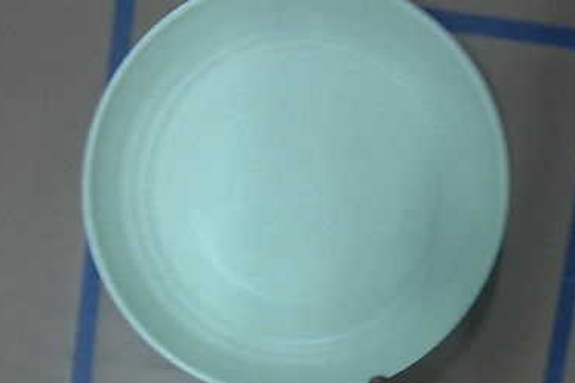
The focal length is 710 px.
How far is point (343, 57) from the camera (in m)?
0.348
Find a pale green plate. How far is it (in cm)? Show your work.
Location: (294, 189)
Endpoints: (83, 184), (508, 184)
Size in pixels = 508 - 83 = 425 px
Actual size: about 19.9 cm
Distance from the camera = focal length * actual size / size in pixels = 710 * 19.9 / 425 = 33.2 cm
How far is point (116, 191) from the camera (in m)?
0.343
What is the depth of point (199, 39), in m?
0.337
